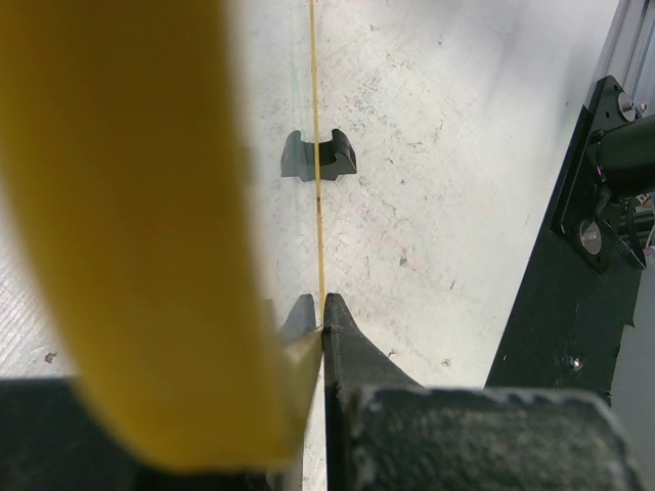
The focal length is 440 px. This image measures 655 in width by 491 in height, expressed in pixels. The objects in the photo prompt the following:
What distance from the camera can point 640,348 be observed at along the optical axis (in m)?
0.387

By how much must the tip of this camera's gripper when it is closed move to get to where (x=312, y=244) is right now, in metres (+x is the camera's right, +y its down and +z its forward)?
(-0.003, -0.019, 0.087)

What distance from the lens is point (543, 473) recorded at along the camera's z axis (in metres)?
0.030

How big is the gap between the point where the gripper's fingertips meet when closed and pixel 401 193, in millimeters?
149

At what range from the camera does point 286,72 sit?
0.242m

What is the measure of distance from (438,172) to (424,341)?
11.3 cm

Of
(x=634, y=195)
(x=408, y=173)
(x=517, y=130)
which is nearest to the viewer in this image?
(x=408, y=173)

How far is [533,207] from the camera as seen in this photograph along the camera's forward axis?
1.135 feet

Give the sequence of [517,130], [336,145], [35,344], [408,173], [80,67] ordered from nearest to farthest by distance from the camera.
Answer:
[80,67] < [35,344] < [336,145] < [408,173] < [517,130]

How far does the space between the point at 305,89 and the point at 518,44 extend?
22.5cm

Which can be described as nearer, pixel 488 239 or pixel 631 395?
pixel 488 239

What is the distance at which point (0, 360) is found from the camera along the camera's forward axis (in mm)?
166

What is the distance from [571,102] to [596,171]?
6.8 centimetres

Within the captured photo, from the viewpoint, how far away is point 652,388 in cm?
38.6

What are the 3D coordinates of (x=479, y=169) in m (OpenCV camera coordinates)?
(0.110, -0.055, 0.321)

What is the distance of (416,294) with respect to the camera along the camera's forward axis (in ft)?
0.895

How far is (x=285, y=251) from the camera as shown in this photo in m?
0.220

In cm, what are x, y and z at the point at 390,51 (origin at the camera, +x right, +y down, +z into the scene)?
(4.2, -12.9, 29.6)

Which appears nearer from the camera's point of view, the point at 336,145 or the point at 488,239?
the point at 336,145

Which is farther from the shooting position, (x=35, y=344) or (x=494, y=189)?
(x=494, y=189)

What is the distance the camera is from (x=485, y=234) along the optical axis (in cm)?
31.3

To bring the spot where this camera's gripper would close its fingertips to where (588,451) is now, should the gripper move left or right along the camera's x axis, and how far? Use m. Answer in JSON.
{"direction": "right", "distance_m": 0.023}

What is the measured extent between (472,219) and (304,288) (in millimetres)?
145

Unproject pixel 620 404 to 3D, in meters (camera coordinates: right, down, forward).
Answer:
(0.242, 0.132, 0.359)

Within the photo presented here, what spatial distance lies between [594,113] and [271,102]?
326 millimetres

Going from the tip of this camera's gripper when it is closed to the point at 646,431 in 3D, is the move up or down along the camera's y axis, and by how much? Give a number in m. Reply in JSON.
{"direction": "down", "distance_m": 0.140}
